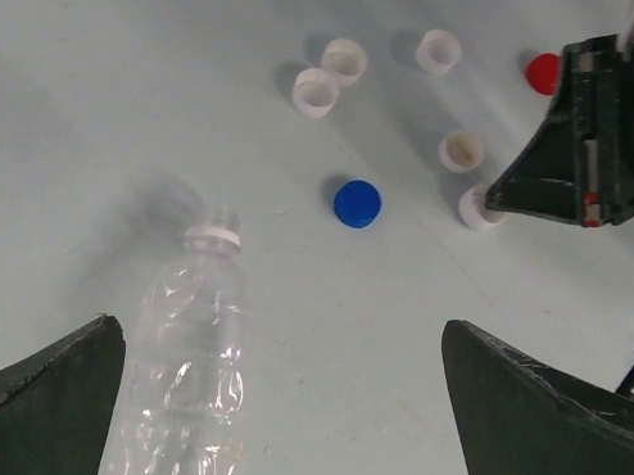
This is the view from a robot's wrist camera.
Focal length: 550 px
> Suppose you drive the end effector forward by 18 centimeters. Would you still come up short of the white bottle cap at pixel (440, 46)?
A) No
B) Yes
B
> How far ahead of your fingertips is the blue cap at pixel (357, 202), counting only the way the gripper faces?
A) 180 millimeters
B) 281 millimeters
A
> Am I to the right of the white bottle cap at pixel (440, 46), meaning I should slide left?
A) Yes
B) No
B
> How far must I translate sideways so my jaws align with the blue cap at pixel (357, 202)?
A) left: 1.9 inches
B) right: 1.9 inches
B
